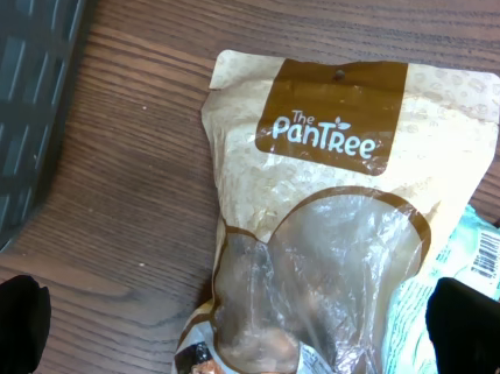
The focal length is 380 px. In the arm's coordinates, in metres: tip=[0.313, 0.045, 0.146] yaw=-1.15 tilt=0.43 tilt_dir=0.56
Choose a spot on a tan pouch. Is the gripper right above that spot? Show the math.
Tan pouch: pixel (351, 188)
Where the gripper would land: (236, 221)
Offset right in the image ≈ 0.059 m
Offset up in the image ≈ 0.020 m
Image right, in the arm's axes = (cos(yaw), sin(yaw)) = (cos(-1.15), sin(-1.15)) = (0.408, -0.913)
Image up, in the arm's axes = (-sin(yaw), cos(yaw)) = (0.913, 0.408)
Move = offset right · image right + offset up · image up = 0.059 · (0.408, -0.913) + 0.020 · (0.913, 0.408) = (0.042, -0.046) m
Goal = tip + move = (0.313, 0.045) + (0.042, -0.046) = (0.355, -0.001) m
Length of the move = √(0.042² + (-0.046)²) = 0.062 m
Lined up (within 0.02 m)? 0.062 ≥ 0.02, so no
